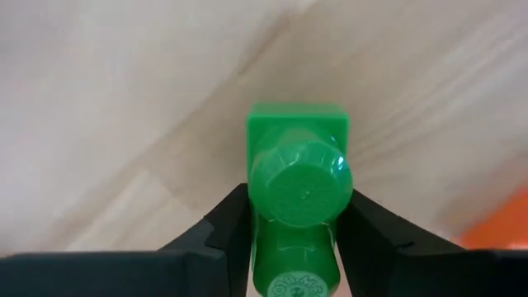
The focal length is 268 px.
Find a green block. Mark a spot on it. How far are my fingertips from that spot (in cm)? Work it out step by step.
Where the fingertips would meet: pixel (290, 198), depth ≈ 11.0 cm
Green block: pixel (297, 198), depth ≈ 7.1 cm
Ahead = object depth - fingertip depth = 7.1 - 11.0 = -3.9 cm
Right of the fingertips ≈ -0.2 cm
Down from the fingertips ≈ -0.7 cm
Total distance = sqrt(ahead^2 + right^2 + down^2) = sqrt((-3.9)^2 + (-0.2)^2 + (-0.7)^2) = 4.0 cm
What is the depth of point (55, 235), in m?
0.128
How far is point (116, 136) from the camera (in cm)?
11.3
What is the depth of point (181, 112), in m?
0.109
